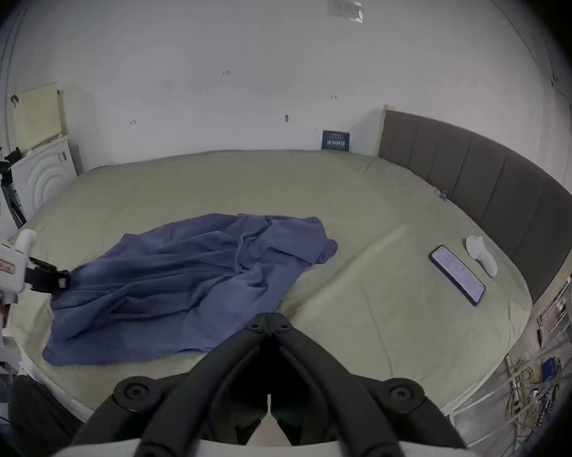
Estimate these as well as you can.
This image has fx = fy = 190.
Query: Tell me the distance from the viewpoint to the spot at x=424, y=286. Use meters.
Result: 0.29 m
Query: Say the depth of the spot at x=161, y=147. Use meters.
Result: 0.96 m
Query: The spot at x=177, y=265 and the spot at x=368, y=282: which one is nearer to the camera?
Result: the spot at x=177, y=265
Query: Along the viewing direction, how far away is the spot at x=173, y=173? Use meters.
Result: 0.68 m
